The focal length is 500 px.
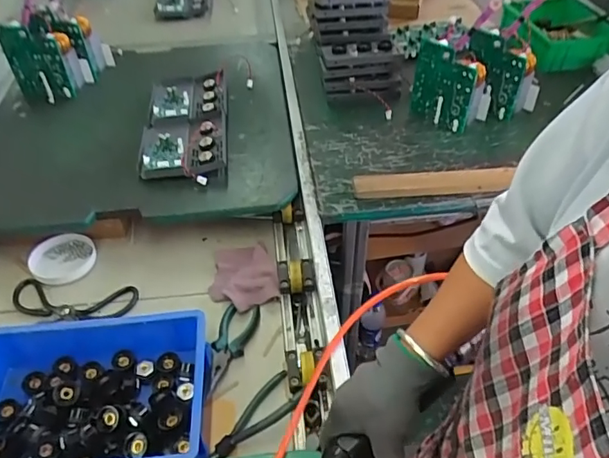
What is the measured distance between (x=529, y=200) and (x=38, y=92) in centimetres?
97.2

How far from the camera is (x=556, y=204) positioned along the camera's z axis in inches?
14.48

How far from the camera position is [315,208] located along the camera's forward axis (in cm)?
80.2

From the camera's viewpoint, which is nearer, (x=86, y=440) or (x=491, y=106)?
(x=86, y=440)

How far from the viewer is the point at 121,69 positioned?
109.0 cm

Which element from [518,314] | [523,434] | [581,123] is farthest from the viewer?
[581,123]

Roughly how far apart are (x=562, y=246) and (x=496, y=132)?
71.0 centimetres

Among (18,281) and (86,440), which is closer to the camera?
(86,440)

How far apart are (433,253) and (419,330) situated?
92.2 cm

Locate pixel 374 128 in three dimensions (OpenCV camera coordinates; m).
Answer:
(0.133, -0.191, 0.959)

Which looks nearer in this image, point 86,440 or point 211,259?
point 86,440

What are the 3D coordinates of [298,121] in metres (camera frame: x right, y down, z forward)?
(-0.012, -0.206, 0.959)

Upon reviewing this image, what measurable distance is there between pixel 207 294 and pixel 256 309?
86 millimetres

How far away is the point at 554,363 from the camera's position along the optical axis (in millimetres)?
264

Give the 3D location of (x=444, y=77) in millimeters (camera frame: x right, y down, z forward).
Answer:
(255, -276, 914)

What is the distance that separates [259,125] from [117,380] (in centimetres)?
52.8

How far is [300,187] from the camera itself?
0.863 m

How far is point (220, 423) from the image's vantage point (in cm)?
64.8

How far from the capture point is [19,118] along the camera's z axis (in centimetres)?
99.7

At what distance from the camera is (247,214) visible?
813mm

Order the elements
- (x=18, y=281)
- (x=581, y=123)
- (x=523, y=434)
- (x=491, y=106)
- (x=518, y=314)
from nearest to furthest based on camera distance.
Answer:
1. (x=523, y=434)
2. (x=518, y=314)
3. (x=581, y=123)
4. (x=18, y=281)
5. (x=491, y=106)

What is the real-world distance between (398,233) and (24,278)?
63.1 cm

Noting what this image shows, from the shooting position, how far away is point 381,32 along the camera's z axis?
3.710ft
